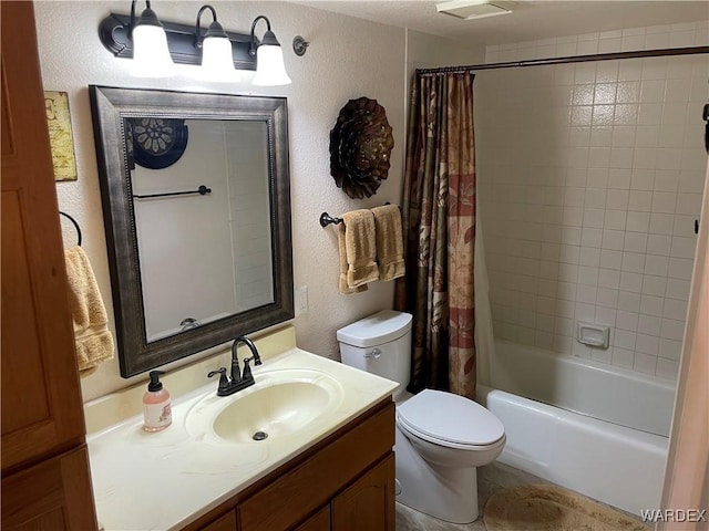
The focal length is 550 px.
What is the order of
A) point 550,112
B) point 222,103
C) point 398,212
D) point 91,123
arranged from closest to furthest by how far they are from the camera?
point 91,123
point 222,103
point 398,212
point 550,112

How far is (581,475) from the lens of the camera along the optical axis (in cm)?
248

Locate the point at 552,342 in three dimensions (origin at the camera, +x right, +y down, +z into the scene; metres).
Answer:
(1.19, 0.46, 3.29)

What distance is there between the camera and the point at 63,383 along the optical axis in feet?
3.23

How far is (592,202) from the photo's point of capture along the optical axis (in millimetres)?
2990

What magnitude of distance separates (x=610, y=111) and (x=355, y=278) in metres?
1.67

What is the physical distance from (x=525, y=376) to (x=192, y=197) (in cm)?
239

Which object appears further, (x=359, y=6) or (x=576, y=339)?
(x=576, y=339)

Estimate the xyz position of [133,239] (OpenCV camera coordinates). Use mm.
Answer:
(-656, -77, 1622)

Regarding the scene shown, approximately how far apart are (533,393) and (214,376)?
213 cm

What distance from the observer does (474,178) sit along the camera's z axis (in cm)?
257

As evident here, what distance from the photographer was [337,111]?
2246 millimetres

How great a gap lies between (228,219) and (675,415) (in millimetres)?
1475

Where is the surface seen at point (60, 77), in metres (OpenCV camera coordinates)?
(-0.76, -0.48, 1.41)

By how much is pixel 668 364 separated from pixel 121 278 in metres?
2.73

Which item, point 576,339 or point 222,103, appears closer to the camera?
point 222,103

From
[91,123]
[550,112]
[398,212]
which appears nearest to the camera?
[91,123]

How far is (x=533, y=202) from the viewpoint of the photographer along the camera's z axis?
3201mm

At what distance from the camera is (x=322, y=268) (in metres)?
2.31

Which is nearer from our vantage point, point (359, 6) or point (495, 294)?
point (359, 6)

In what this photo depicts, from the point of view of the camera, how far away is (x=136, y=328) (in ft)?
5.48

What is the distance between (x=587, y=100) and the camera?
2906 mm

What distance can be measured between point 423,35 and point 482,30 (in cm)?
29
